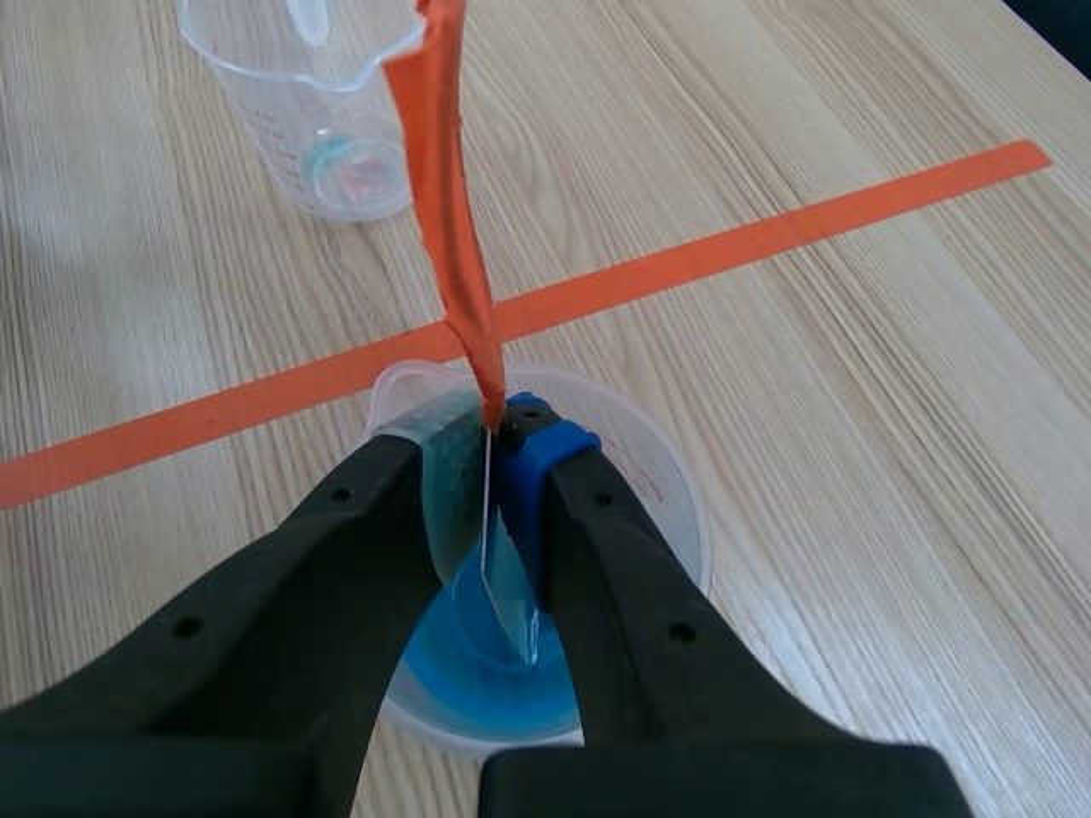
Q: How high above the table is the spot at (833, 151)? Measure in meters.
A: 0.000m.
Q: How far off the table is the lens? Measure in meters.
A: 0.244m.
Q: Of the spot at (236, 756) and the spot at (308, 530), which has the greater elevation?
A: The spot at (236, 756).
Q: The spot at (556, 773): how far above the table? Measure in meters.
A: 0.193m.
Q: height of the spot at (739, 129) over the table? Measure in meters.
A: 0.000m.
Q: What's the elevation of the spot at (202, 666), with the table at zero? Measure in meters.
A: 0.179m.
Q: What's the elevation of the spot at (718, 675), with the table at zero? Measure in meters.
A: 0.179m.
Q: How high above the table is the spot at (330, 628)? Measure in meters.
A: 0.159m.
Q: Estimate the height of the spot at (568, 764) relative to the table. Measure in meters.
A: 0.192m.
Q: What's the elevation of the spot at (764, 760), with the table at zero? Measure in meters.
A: 0.192m.
